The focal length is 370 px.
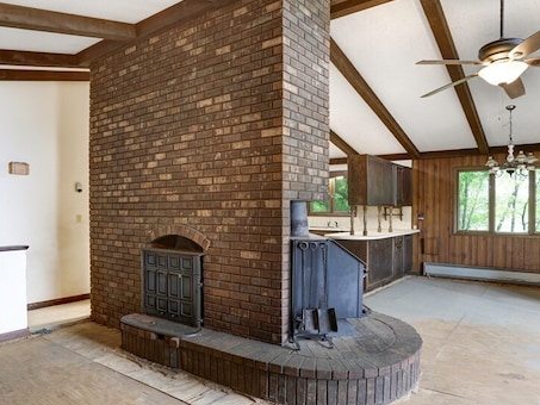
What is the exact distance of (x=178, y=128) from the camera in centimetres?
368

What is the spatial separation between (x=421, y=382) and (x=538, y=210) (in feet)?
17.5

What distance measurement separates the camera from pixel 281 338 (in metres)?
2.94

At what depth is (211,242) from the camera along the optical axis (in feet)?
11.1

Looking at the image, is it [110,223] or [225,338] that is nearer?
[225,338]

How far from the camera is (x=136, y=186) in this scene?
4.11 metres

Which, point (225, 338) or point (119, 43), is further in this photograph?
point (119, 43)

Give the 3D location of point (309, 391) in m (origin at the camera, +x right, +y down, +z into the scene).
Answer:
(0.28, 1.31, 2.54)

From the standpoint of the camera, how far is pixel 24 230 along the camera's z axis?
16.7ft

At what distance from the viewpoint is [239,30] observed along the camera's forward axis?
3.24 m

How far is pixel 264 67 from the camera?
306 centimetres

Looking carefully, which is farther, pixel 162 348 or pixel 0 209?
pixel 0 209

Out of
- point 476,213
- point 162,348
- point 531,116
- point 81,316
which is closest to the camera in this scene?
point 162,348

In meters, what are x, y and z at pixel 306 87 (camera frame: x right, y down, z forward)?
(0.32, -0.98, 3.21)

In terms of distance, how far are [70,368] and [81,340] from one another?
29.4 inches

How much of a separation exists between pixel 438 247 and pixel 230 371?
5.99 m

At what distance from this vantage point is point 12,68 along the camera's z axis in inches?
192

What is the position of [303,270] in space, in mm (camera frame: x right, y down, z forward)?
(278, 566, 3041)

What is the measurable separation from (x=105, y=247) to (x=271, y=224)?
2.52m

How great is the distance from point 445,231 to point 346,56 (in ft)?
13.9

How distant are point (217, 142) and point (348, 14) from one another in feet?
7.58

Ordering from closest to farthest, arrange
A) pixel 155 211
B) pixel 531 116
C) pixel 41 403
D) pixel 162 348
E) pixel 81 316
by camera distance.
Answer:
pixel 41 403
pixel 162 348
pixel 155 211
pixel 81 316
pixel 531 116

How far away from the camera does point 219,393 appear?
2.80 m
